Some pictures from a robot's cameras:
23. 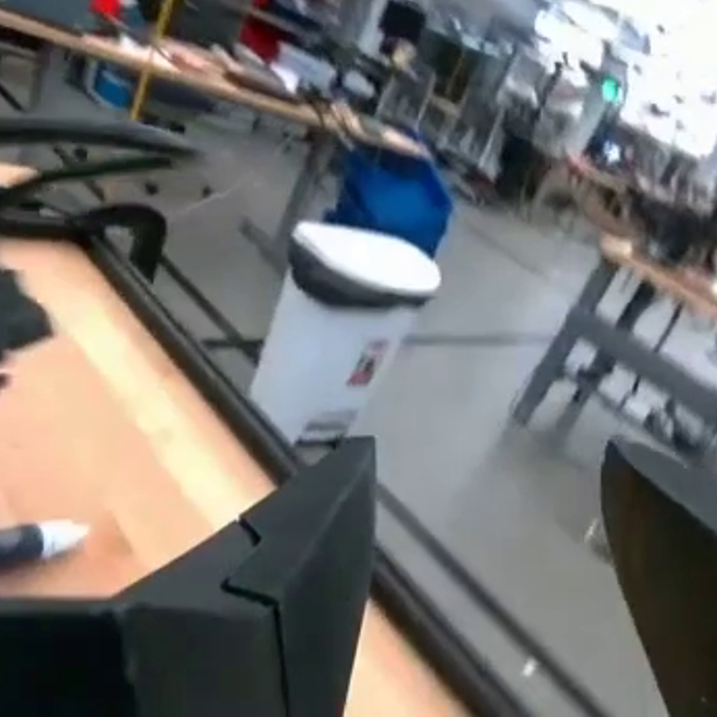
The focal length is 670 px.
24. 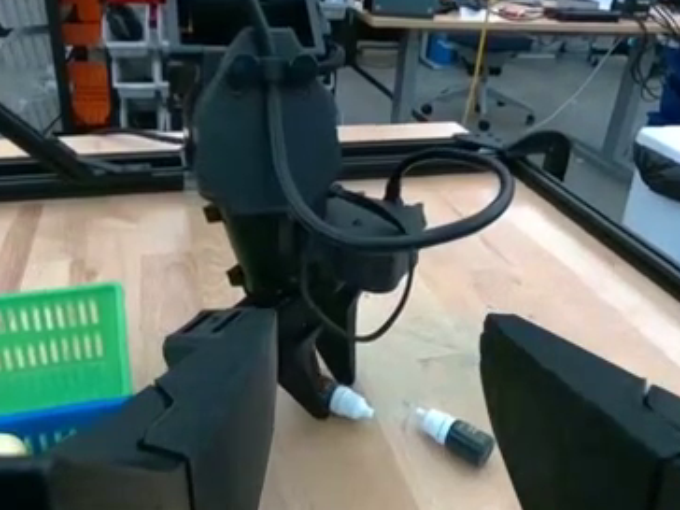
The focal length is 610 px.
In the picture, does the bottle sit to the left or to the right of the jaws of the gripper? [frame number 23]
left
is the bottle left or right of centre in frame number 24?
right
